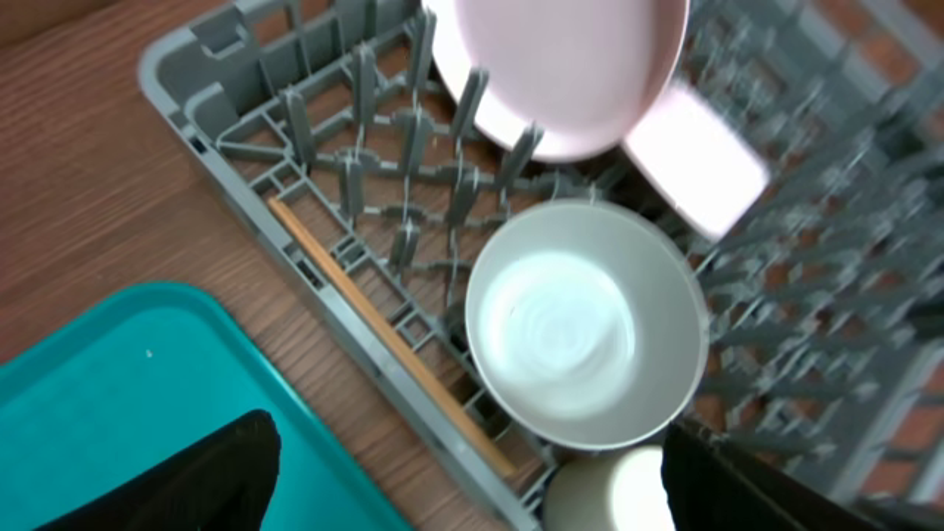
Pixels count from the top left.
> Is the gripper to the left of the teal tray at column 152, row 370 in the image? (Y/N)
N
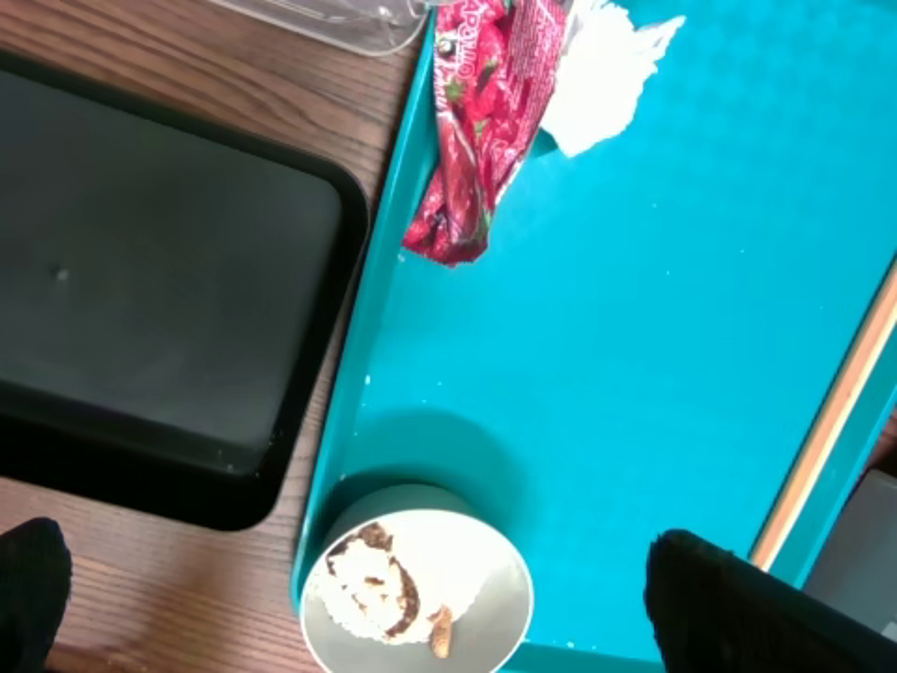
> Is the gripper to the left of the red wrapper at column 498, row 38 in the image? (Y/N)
Y
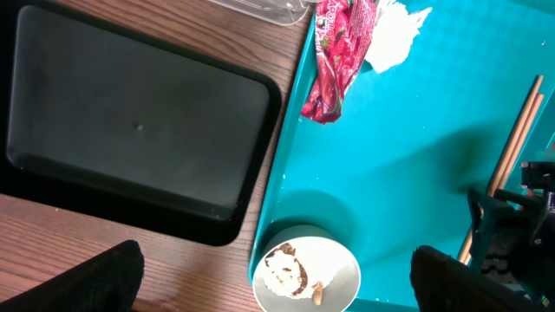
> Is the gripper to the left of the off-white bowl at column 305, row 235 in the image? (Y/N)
Y
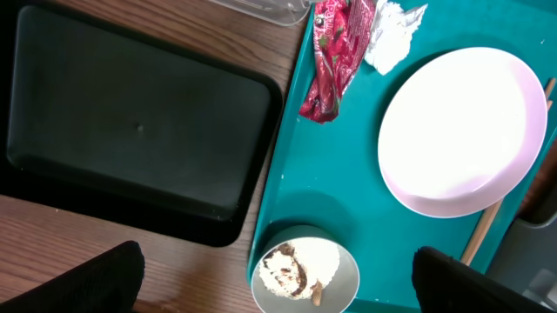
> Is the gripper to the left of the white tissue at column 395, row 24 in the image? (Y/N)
Y
